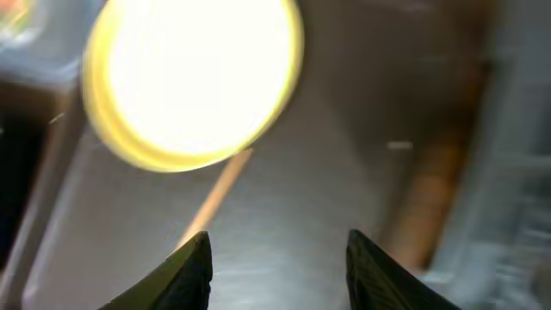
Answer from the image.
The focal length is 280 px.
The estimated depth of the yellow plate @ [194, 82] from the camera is 9 in.
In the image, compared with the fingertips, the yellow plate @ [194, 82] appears higher.
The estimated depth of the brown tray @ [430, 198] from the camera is 8 in.
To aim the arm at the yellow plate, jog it 3 in left and 1 in up.
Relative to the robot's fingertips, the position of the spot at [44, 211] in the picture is higher.
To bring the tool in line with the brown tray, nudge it right.
